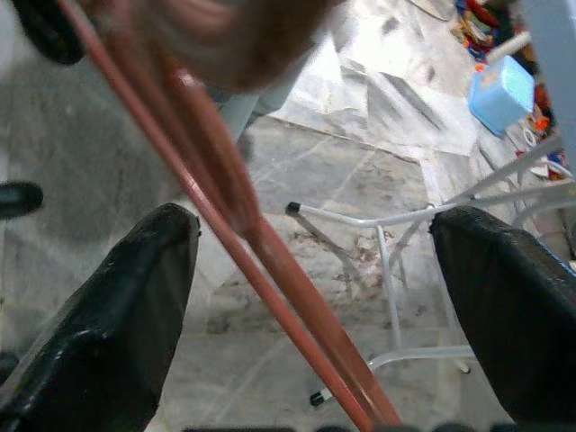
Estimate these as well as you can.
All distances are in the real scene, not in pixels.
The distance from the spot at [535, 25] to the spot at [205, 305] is 76.7 cm.
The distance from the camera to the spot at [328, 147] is 117.1 cm.
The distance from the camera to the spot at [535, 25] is 40.2 cm.
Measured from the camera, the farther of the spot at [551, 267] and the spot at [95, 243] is the spot at [95, 243].
